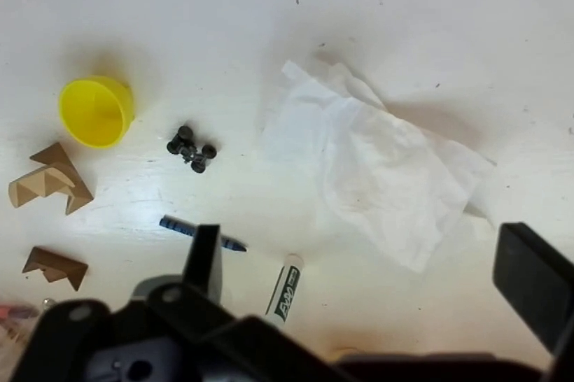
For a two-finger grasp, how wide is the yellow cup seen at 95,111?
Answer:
Approximately 6cm
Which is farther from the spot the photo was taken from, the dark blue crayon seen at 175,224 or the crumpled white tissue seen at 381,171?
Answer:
The dark blue crayon
